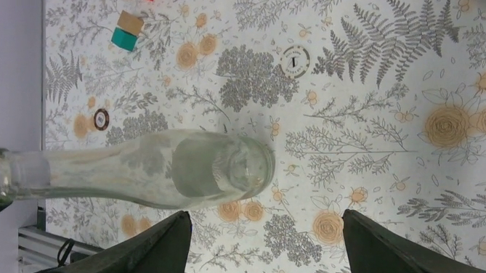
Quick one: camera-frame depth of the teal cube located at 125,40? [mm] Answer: 503 mm
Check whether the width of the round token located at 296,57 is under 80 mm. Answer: Yep
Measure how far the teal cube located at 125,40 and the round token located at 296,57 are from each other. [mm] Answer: 297 mm
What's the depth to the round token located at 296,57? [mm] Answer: 392 mm
